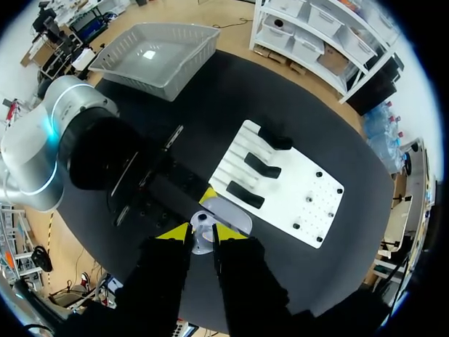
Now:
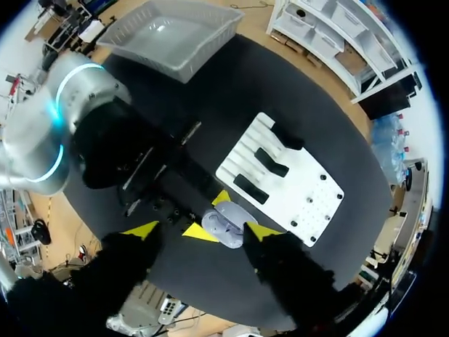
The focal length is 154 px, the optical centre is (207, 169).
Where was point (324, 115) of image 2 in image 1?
[310, 113]
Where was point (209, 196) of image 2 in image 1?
[196, 195]
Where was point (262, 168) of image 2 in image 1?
[255, 174]
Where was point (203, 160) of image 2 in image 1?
[195, 173]
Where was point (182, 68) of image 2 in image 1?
[167, 85]
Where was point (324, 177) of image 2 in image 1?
[320, 174]
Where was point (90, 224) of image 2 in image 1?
[89, 246]
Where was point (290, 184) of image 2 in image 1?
[286, 185]
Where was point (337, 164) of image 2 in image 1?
[331, 159]
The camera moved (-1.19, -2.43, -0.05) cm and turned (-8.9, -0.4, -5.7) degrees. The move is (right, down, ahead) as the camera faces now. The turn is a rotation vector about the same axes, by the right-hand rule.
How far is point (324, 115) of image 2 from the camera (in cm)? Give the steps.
In image 1: (310, 113)
Lens distortion: too large to triangulate
Depth ~ 27.6 cm
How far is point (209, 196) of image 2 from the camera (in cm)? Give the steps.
In image 1: (196, 195)
Lens distortion: small
With the camera's turn undone = (196, 195) rotated by (8.9, 0.4, 5.7) degrees = (196, 170)
Shift in y = 170 - 196 = -26 px
Pixels from centre = 170 - 169 = 1 px
Depth = (focal length * move down - pixels from centre * move ahead) / shift = (154 * (-2.43) - 1 * (-0.05)) / (-26) = (-374.22 - (-0.05)) / (-26) = -374.17 / (-26) = 14.4 cm
